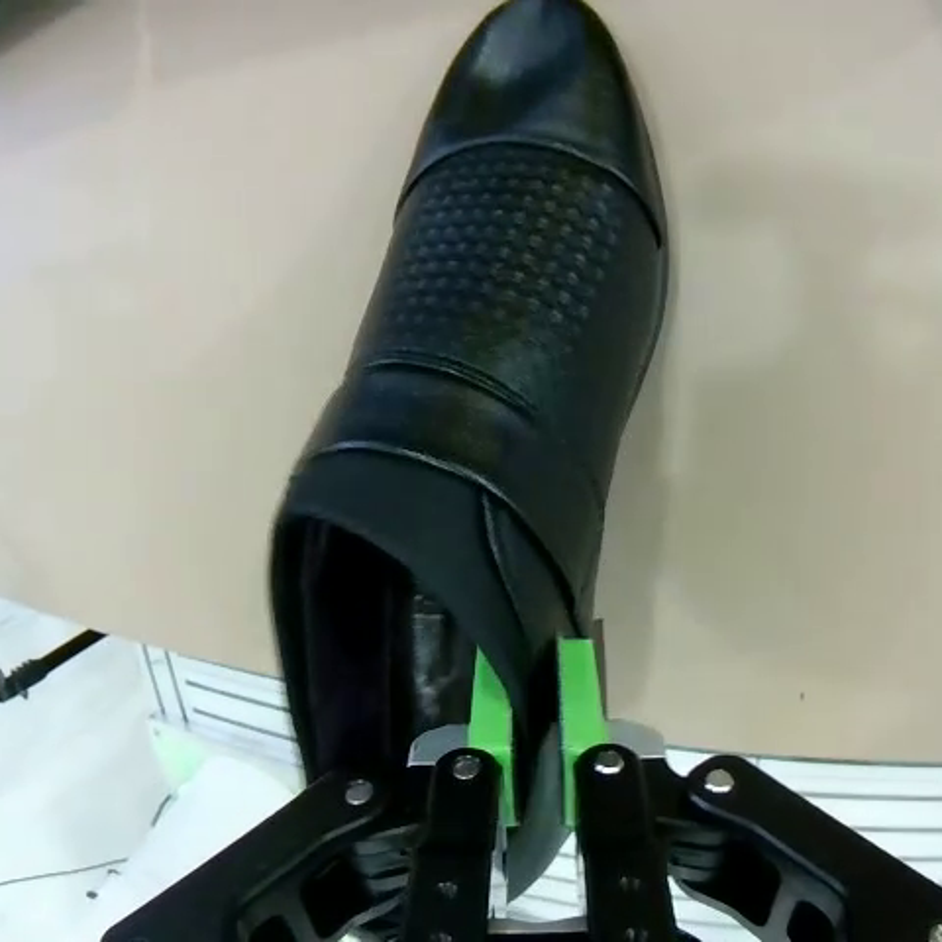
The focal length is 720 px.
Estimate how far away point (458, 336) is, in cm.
15.0
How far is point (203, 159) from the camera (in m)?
0.256
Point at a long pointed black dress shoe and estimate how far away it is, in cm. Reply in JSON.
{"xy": [440, 519], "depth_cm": 13.2}
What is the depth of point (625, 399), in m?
0.182
